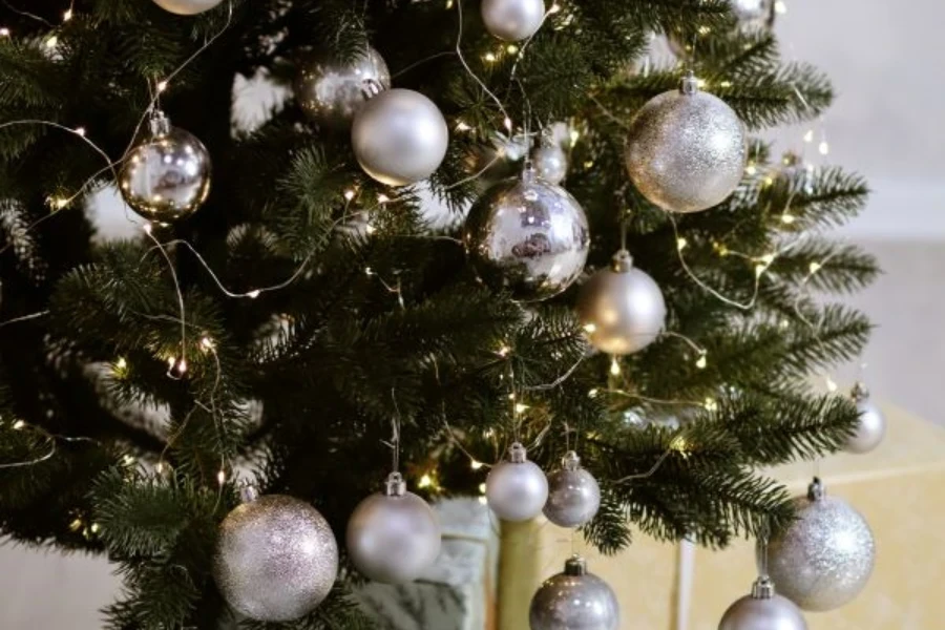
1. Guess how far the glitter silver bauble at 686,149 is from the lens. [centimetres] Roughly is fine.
The camera is 118cm from the glitter silver bauble at 686,149.
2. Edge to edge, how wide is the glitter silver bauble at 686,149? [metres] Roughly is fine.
Around 0.08m across.
